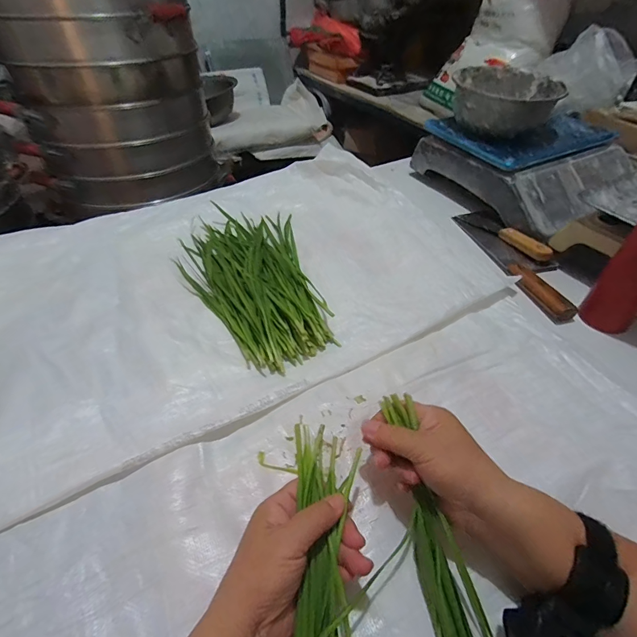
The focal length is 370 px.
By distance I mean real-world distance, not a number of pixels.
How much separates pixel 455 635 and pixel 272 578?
14.6 cm

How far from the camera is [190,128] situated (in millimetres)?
1191

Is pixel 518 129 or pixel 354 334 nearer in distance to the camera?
pixel 354 334

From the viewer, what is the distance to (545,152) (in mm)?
685

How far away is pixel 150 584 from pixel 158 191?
1204 millimetres

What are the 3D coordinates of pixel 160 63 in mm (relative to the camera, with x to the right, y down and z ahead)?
(-440, -710, 1035)

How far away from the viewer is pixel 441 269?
562 mm

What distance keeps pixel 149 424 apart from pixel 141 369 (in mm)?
76

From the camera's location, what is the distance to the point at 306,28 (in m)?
2.147

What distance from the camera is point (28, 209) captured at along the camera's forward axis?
127.8 centimetres

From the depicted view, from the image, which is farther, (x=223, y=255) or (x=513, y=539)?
(x=223, y=255)

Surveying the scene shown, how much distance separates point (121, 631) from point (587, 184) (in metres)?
0.922

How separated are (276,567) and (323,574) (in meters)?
0.048

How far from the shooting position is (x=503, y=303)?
53.6 centimetres

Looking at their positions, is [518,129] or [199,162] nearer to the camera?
[518,129]

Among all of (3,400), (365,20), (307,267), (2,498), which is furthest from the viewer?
(365,20)

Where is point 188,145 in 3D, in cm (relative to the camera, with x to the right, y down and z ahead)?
(-42.5, -56.5, 121.4)

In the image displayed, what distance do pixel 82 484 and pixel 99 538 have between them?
50mm

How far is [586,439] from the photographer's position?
377 mm

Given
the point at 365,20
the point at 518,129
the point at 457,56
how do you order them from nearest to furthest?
the point at 518,129 → the point at 457,56 → the point at 365,20

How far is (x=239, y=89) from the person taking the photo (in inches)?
80.63

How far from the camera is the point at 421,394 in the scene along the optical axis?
1.379 ft

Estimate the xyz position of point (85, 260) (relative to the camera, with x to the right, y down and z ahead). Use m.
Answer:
(-0.387, -0.096, 0.616)
